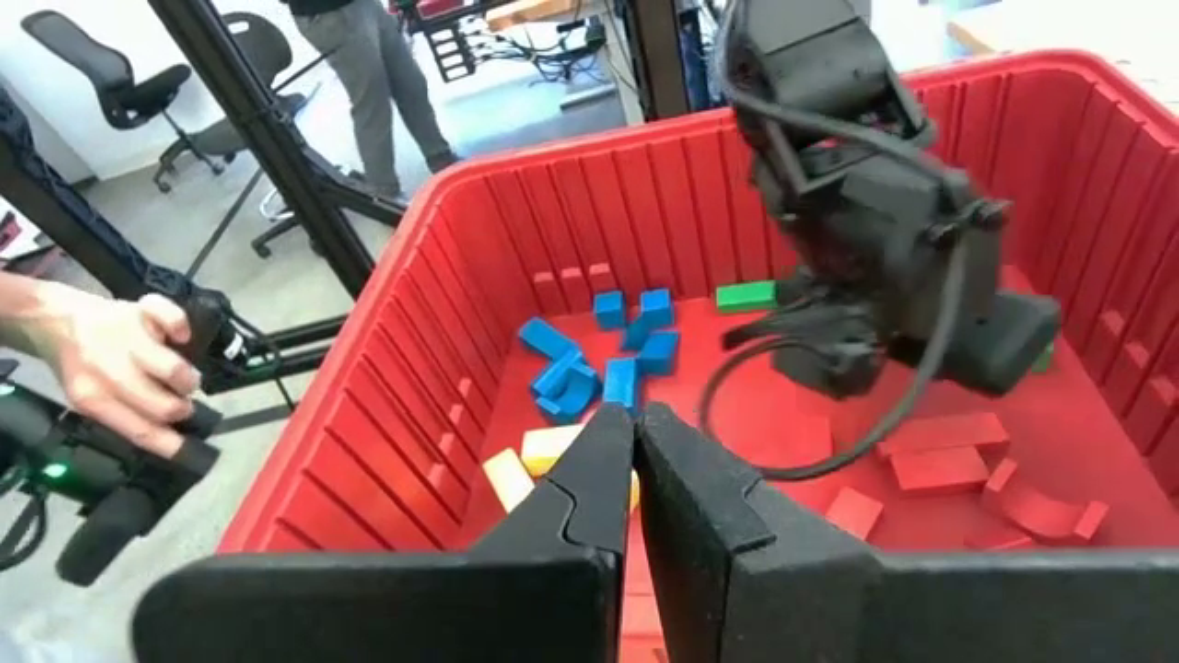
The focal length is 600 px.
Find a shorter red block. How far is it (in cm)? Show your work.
Position in the image: (944, 470)
Edge pixels: (895, 475), (987, 468)
Span in the image = √((987 − 895)² + (475 − 468)²) = 92 px
Actual span ≈ 5.5 cm
Depth = focal length × actual span ÷ span in the image = 600 × 5.5 ÷ 92 = 35.9 cm
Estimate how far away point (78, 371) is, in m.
0.393
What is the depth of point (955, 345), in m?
0.322
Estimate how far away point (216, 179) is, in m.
3.783
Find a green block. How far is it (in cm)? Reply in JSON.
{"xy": [743, 297], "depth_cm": 51.5}
